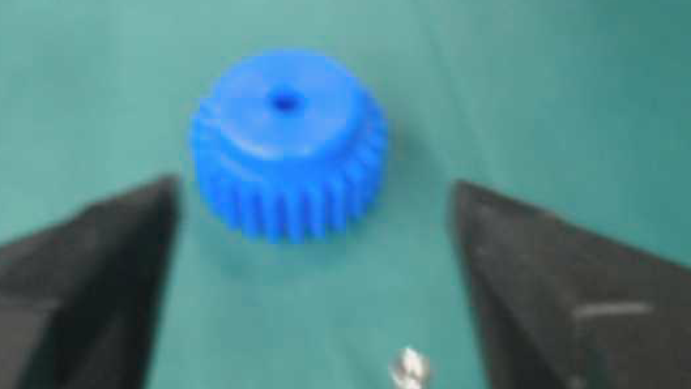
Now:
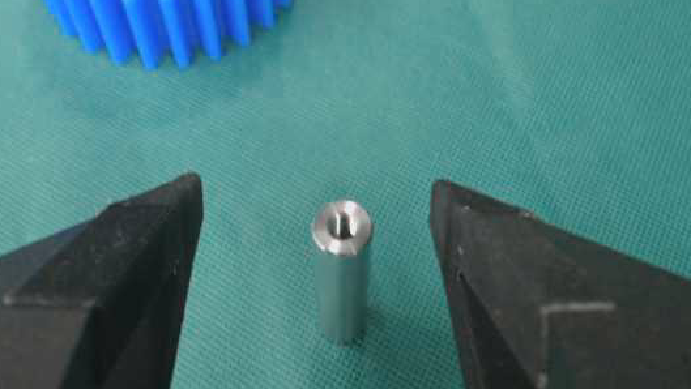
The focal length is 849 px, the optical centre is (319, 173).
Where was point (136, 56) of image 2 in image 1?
[263, 234]
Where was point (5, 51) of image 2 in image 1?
hidden
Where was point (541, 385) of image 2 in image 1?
on the gripper
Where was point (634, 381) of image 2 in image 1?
on the gripper
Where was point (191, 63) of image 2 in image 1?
[301, 242]
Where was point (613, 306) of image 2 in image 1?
on the gripper
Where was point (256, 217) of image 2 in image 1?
[343, 357]
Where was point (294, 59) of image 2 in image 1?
[375, 243]
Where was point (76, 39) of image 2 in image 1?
[220, 217]
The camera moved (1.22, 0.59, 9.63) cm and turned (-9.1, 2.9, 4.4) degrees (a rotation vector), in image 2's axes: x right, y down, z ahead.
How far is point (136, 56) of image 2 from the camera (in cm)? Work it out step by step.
In image 1: (263, 234)
Lens distortion: small
Corrected for the turn = (263, 234) rotated by (9.1, -2.9, -4.4) degrees = (219, 105)
Disparity in x = 219 - 136 = 83 px
Pixels from centre = 219 - 319 = -100 px
Depth = (focal length · move right - pixels from centre · move ahead) / disparity = (849 · 1.22 - (-100) · 9.63) / 83 = (1035.78 - (-963)) / 83 = 1998.78 / 83 = 24.1 cm
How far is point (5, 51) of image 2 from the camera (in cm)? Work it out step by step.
In image 1: hidden, so can't triangulate
Depth by eye ≈ 24.7 cm
